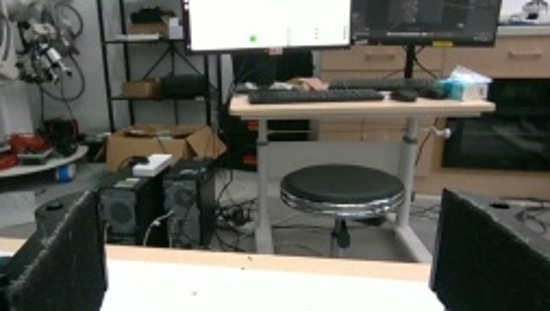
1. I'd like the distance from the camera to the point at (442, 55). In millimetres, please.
2456
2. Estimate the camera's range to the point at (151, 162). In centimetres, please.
183.9
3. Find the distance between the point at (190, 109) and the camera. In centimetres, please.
335.6
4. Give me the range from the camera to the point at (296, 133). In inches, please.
106.7
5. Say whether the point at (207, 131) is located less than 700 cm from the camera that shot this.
Yes
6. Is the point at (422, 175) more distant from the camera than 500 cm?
No
